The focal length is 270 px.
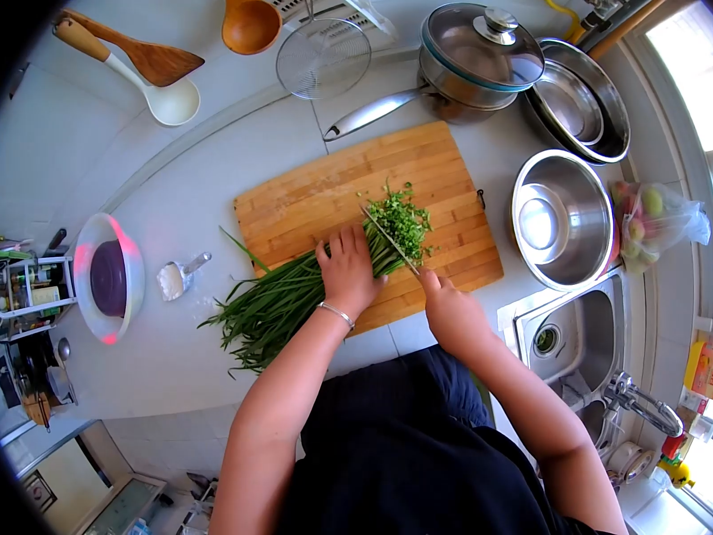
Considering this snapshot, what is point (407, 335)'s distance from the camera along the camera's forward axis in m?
0.50

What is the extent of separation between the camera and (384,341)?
0.50 meters

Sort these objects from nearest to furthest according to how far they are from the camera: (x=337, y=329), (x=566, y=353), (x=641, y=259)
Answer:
1. (x=337, y=329)
2. (x=641, y=259)
3. (x=566, y=353)

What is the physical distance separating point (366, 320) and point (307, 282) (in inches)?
4.84

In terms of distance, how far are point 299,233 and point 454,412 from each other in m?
0.39

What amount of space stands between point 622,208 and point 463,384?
545mm

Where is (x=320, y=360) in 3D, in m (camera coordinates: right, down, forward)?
(-0.047, 0.115, 0.326)

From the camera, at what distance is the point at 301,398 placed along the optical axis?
29.2 centimetres

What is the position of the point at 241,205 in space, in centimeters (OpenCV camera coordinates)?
(-22.0, -11.8, 48.2)

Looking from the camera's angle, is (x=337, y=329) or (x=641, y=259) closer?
(x=337, y=329)

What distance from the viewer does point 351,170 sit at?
1.540 feet

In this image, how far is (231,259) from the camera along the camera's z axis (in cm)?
50.4

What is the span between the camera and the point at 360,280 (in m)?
0.40

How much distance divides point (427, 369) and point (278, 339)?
25.7cm

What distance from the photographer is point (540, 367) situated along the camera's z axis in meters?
0.66

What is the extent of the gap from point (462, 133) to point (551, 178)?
194 millimetres

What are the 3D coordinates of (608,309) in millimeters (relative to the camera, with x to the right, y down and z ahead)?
(678, 113, 501)

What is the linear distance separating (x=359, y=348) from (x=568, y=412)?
0.38m

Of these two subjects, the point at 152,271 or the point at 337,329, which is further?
the point at 152,271

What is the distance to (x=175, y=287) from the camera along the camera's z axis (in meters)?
0.49

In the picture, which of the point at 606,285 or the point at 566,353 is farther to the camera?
the point at 566,353

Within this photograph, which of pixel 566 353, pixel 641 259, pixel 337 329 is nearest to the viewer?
pixel 337 329

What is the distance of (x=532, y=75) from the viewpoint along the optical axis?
0.27 m
